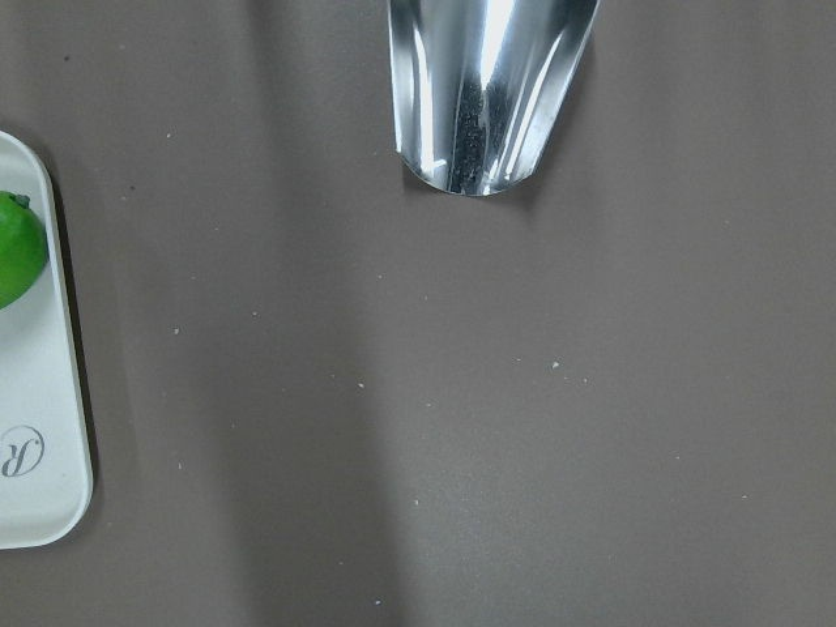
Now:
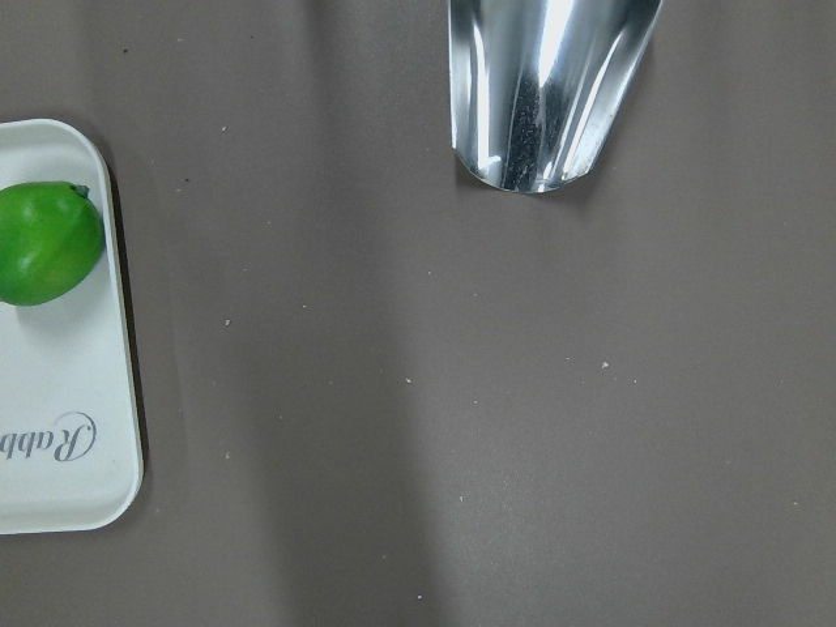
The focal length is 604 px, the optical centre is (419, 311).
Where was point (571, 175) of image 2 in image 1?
[515, 178]
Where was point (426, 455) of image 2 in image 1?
[381, 459]
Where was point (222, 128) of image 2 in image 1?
[167, 135]
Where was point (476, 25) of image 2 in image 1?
[416, 28]
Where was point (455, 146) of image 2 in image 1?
[400, 150]
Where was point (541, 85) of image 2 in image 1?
[484, 88]
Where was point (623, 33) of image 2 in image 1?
[562, 35]
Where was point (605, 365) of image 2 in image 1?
[555, 365]
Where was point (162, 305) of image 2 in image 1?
[109, 314]
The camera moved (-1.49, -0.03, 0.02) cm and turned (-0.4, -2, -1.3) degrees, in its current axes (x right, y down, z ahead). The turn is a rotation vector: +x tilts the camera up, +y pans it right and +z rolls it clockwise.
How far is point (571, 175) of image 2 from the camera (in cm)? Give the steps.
Same point in image 1: (515, 178)
Lens distortion: small
With the camera's turn undone = (515, 178) rotated by (0.4, 2, 1.3) degrees = (540, 175)
Disparity in x = 540 - 571 = -31 px
Pixels from centre = 540 - 419 = 121 px
Depth = (focal length · move right - pixels from centre · move ahead) / disparity = (604 · (-1.49) - 121 · 0.02) / (-31) = (-899.96 - 2.42) / (-31) = -902.38 / (-31) = 29.1 cm
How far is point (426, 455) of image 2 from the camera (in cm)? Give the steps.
Same point in image 1: (381, 459)
Lens distortion: small
With the camera's turn undone = (381, 459) rotated by (0.4, 2, 1.3) degrees = (399, 454)
Disparity in x = 399 - 426 = -27 px
Pixels from centre = 399 - 419 = -20 px
Depth = (focal length · move right - pixels from centre · move ahead) / disparity = (604 · (-1.49) - (-20) · 0.02) / (-27) = (-899.96 - (-0.4)) / (-27) = -899.56 / (-27) = 33.3 cm
